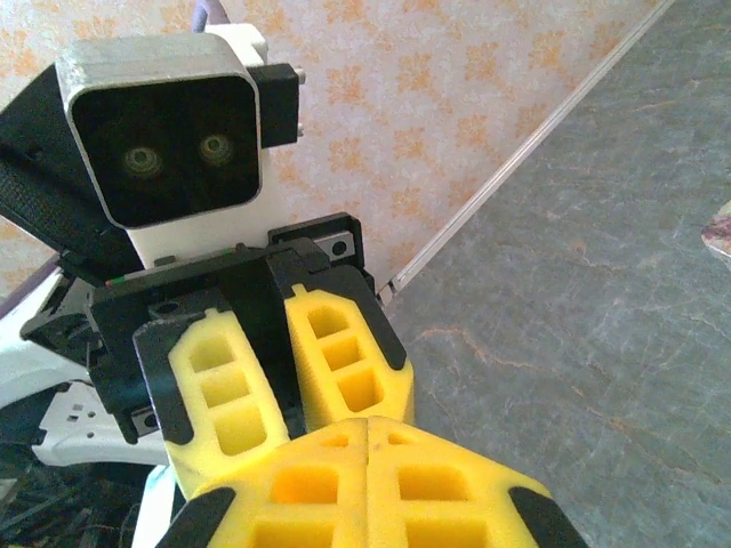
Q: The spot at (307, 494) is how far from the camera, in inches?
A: I'd say 2.9 in.
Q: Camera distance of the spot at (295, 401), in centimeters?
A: 16.2 cm from the camera.
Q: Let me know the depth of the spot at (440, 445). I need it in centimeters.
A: It's roughly 7.6 cm from the lens.
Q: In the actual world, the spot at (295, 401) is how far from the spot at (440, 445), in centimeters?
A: Close to 9.6 cm.
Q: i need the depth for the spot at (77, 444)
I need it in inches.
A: Depth: 14.8 in.
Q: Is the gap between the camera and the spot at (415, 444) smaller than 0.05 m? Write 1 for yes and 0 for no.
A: 0
